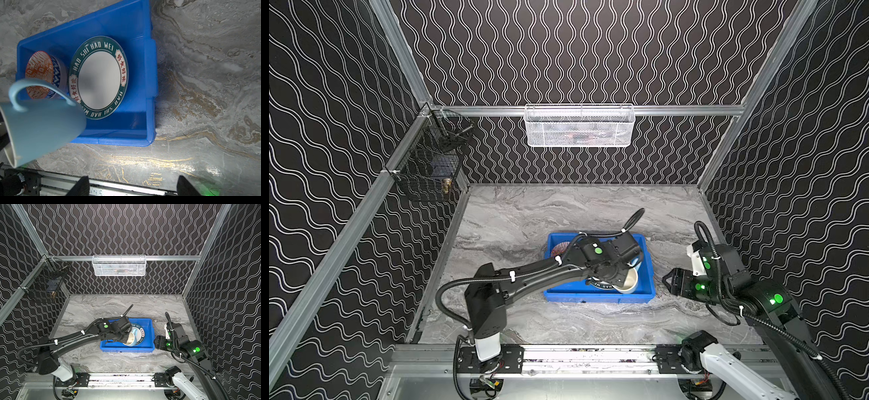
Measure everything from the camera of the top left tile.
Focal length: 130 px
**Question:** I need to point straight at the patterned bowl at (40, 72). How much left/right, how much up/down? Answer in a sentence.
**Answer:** Lining the jaws up with the patterned bowl at (40, 72) requires a translation of 25.1 centimeters to the left and 1.7 centimeters up.

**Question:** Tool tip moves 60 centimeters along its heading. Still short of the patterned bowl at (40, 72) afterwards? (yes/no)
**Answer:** no

